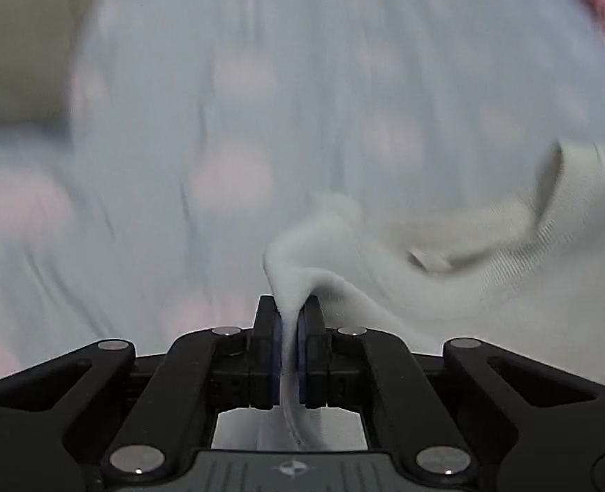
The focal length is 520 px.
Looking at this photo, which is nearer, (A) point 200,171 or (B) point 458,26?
(A) point 200,171

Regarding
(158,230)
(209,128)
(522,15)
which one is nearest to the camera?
(158,230)

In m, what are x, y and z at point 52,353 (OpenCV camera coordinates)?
(-0.169, 0.078, 0.323)

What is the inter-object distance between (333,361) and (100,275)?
304mm

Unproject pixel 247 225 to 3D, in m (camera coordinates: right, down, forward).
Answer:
(-0.045, -0.017, 0.431)

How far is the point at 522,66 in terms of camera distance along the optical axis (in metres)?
0.75

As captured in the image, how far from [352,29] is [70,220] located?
46.9 cm

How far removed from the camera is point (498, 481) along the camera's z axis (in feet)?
0.19

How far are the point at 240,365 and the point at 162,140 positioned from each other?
15.48 inches

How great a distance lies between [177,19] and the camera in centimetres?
57.5

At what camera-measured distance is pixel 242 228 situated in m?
0.43

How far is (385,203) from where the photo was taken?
0.49 meters

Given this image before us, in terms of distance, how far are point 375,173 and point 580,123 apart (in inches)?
16.42

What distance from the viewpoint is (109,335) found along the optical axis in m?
0.34

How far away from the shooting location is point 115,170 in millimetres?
424

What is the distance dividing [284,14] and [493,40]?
14.66 inches

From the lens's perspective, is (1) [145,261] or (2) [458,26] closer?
(1) [145,261]

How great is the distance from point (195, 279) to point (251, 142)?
0.16 m

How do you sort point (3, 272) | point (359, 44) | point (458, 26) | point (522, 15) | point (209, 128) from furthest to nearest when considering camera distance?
point (522, 15), point (458, 26), point (359, 44), point (209, 128), point (3, 272)

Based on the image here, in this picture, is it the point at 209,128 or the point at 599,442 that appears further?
the point at 209,128

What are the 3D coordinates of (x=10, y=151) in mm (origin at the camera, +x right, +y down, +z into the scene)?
(-254, -76, 398)

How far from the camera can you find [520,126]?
0.64m

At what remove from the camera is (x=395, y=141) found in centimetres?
54.5
